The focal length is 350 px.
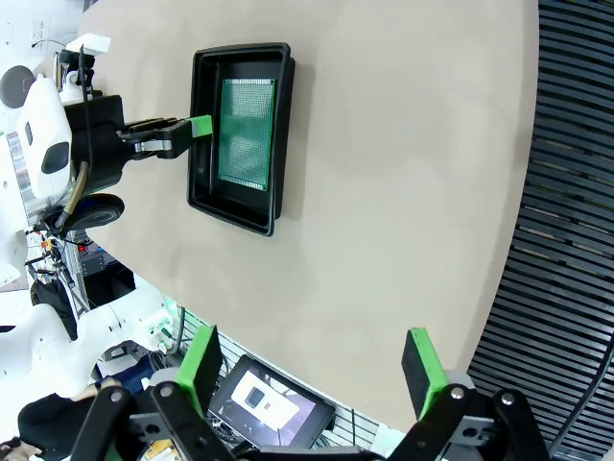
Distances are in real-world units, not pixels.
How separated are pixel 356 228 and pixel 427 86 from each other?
0.14m

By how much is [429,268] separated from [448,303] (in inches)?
1.40

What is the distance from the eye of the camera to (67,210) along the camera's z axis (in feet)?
0.75

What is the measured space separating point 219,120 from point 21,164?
0.24 metres

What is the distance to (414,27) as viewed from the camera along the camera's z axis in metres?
0.23

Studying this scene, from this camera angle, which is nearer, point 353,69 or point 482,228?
point 482,228

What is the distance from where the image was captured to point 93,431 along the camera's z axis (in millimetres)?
68

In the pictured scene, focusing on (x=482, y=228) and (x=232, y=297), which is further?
(x=232, y=297)

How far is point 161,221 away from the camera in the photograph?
0.52m

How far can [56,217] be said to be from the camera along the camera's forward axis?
0.24 meters

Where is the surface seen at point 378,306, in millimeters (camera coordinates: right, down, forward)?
(70, 65, 324)

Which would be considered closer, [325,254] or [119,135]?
[119,135]

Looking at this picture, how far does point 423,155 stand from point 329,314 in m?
0.19

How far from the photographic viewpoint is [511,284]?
0.22 m

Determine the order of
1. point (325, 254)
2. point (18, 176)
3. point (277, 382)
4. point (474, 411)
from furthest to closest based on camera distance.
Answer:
point (277, 382)
point (325, 254)
point (18, 176)
point (474, 411)

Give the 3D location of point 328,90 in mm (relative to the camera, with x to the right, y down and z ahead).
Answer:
(21, -135, 293)

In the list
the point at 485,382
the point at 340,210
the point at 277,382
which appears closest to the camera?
the point at 485,382

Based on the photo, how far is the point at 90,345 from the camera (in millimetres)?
707

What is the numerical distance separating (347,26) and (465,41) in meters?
0.11

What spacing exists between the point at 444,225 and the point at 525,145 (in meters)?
0.09

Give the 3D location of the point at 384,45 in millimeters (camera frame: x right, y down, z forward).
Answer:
(65, -161, 249)

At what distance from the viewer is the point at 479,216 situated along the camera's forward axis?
0.804 feet

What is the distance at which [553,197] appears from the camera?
19.0cm
